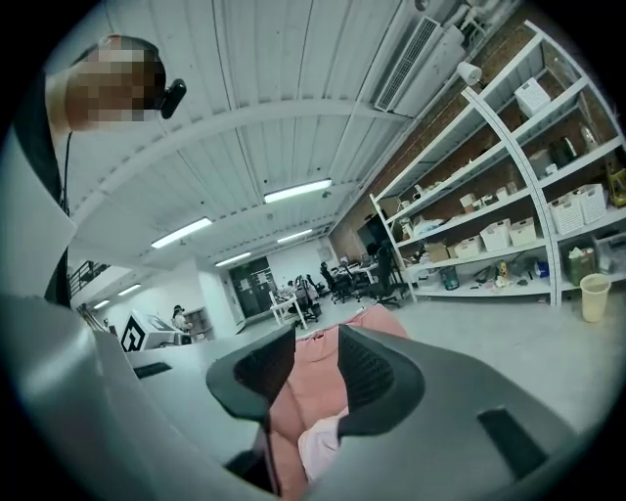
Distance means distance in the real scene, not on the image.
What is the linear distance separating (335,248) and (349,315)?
133.76 inches

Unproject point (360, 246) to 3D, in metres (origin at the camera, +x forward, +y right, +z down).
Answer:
(5.657, 1.867, -0.326)

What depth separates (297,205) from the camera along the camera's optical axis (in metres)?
4.374

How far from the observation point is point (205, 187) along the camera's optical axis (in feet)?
7.232

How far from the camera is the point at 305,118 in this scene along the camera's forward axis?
1.759m

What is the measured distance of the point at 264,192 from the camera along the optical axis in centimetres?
318.1

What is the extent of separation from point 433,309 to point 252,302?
18.805 ft

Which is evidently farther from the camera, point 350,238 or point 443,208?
point 350,238

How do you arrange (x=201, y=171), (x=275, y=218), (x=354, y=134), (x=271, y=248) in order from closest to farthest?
(x=201, y=171) < (x=354, y=134) < (x=275, y=218) < (x=271, y=248)

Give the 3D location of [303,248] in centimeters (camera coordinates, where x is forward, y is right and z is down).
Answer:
(612.5, -40.2, -26.2)

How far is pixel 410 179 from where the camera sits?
221.9 centimetres

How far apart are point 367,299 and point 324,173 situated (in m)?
3.584

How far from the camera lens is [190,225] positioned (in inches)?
86.89

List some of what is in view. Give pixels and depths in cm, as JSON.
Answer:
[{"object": "seat", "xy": [310, 387], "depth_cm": 52.7}]

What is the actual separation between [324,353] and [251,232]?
4.913 metres

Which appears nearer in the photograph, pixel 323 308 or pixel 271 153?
pixel 271 153

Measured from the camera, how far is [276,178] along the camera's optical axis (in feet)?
9.494

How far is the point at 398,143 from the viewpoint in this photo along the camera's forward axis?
7.697ft
